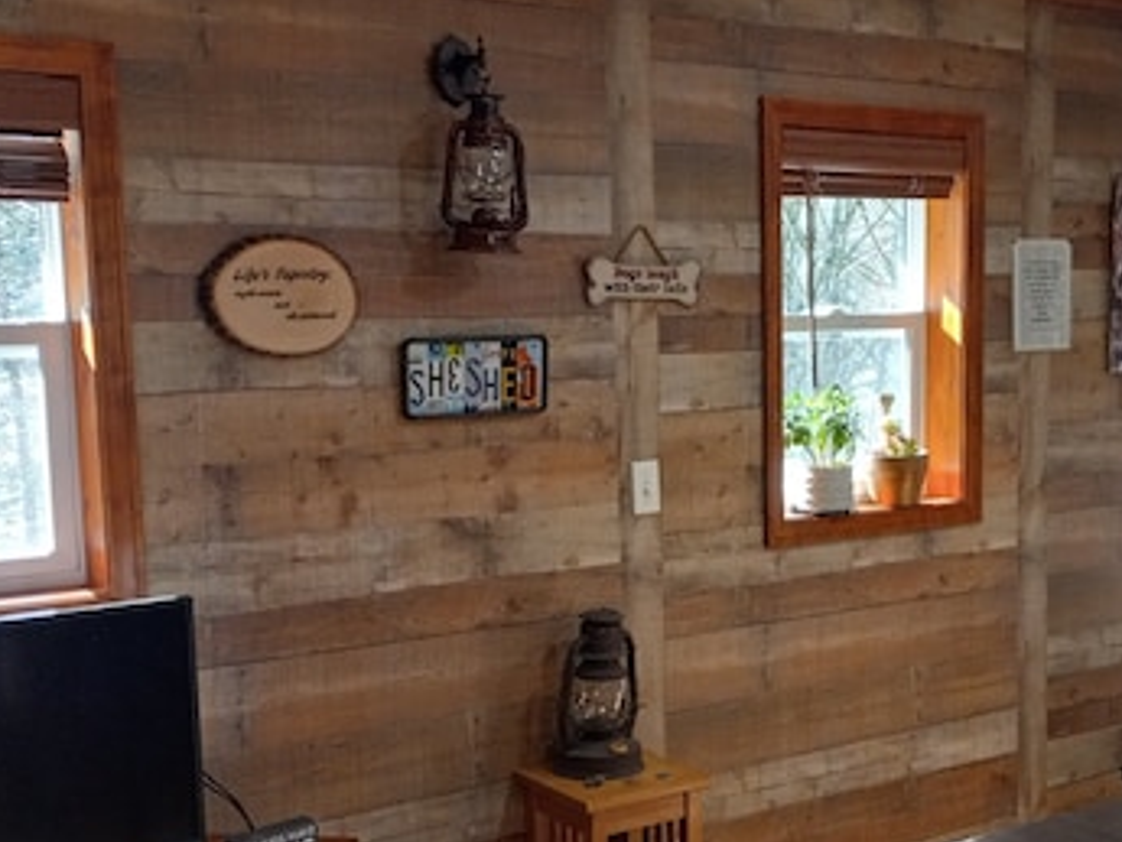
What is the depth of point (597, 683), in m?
3.330
